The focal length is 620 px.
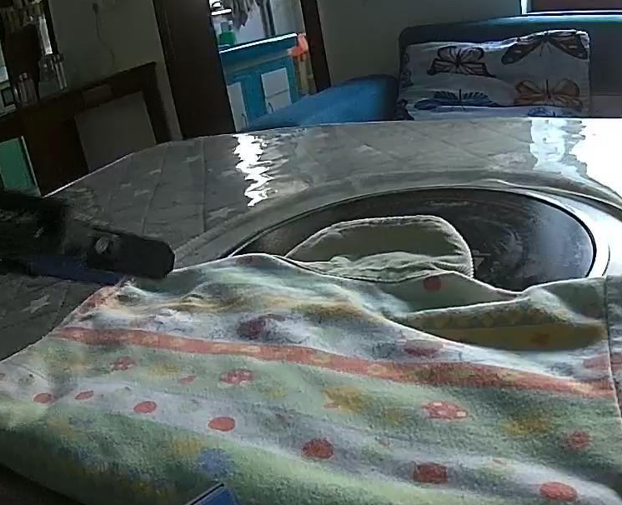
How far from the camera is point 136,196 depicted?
0.643 metres

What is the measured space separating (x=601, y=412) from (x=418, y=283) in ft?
0.407

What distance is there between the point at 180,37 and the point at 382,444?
9.562 ft

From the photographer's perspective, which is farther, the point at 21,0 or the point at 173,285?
the point at 21,0

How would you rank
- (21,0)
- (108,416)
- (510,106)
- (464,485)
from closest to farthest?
(464,485) < (108,416) < (510,106) < (21,0)

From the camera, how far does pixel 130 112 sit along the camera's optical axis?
3.025 metres

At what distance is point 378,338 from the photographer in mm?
234

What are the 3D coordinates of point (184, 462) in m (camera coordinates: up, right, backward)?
(-0.063, -0.041, -0.183)

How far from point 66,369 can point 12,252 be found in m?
0.086

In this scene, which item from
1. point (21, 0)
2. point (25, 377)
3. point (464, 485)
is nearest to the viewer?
point (464, 485)

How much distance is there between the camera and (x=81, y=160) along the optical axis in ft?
10.979

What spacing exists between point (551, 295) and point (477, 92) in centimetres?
172.3

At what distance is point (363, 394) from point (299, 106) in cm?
165.3

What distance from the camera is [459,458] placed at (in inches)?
6.47

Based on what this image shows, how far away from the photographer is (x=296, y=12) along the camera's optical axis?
13.828 feet

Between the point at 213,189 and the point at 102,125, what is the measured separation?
9.289 feet

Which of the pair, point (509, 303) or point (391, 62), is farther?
point (391, 62)

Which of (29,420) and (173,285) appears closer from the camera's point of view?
(29,420)

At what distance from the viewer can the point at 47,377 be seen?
0.269 metres

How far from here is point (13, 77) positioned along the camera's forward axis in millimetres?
3475

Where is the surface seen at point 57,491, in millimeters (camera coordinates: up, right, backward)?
(-85, -99, -209)

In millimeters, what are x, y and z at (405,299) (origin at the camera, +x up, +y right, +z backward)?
(-21, 42, -276)

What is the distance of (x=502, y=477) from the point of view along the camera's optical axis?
153mm
